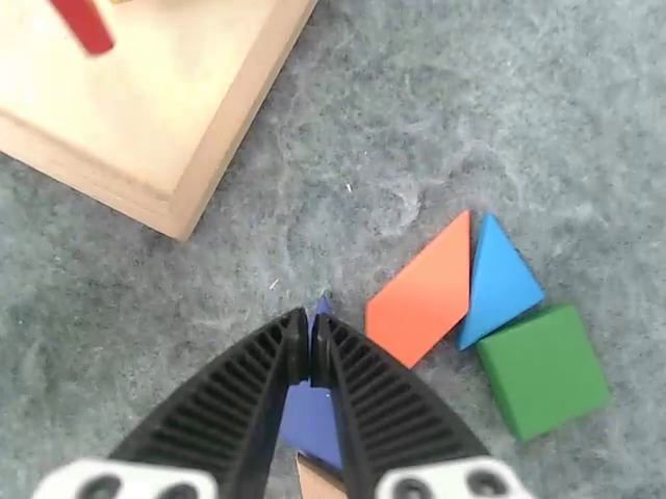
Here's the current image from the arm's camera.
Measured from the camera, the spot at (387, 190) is seventeen centimetres away.
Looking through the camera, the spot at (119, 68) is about sixteen centimetres away.
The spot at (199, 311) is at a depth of sixteen centimetres.
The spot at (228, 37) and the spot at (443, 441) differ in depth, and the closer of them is the spot at (443, 441).
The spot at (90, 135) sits sixteen centimetres from the camera.
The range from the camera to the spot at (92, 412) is sixteen centimetres.
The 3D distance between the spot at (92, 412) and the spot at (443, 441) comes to thirteen centimetres.
